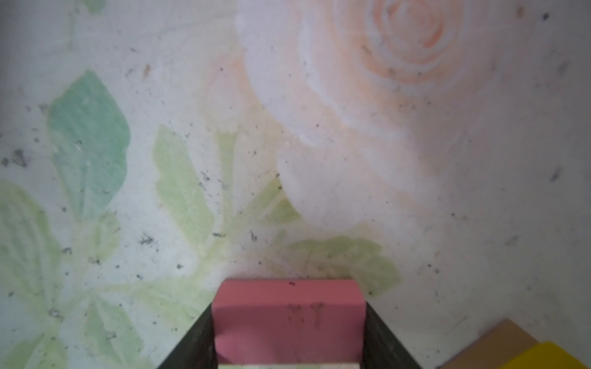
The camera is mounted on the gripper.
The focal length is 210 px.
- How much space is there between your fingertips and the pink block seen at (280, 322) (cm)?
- About 1.8 cm.
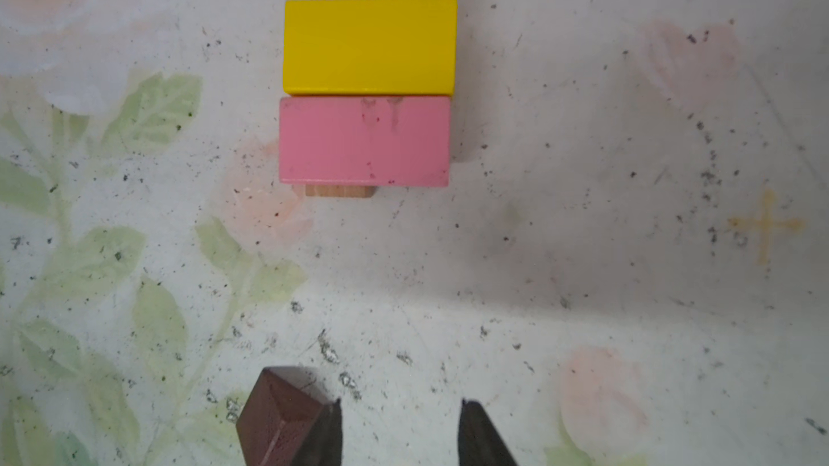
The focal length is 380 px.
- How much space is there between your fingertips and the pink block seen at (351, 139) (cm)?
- About 8.3 cm.
